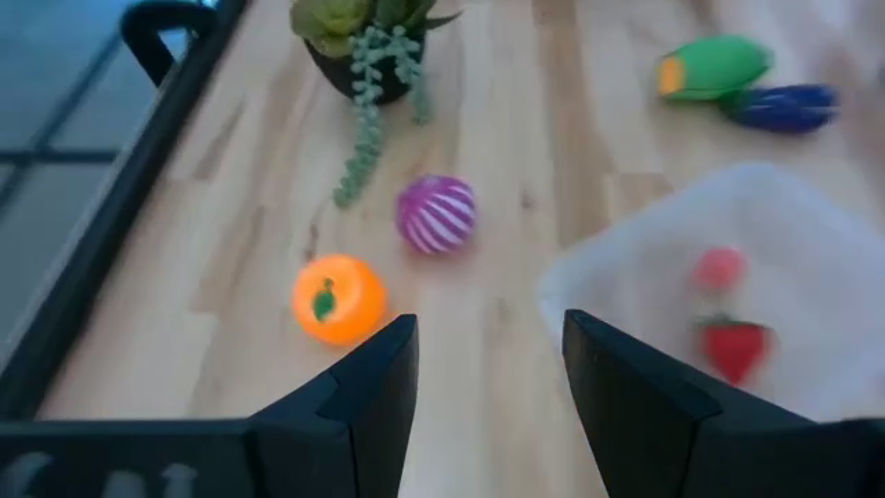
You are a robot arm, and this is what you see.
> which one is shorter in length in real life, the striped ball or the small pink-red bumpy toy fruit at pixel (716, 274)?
The small pink-red bumpy toy fruit
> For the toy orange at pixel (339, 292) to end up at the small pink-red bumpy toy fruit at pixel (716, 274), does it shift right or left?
Right
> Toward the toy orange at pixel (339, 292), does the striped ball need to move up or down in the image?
Down
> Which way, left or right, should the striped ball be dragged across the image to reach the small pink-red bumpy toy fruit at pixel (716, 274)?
Right
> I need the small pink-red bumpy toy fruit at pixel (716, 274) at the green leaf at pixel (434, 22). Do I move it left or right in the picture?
Left
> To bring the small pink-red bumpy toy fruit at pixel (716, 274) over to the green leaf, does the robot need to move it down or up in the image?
Up
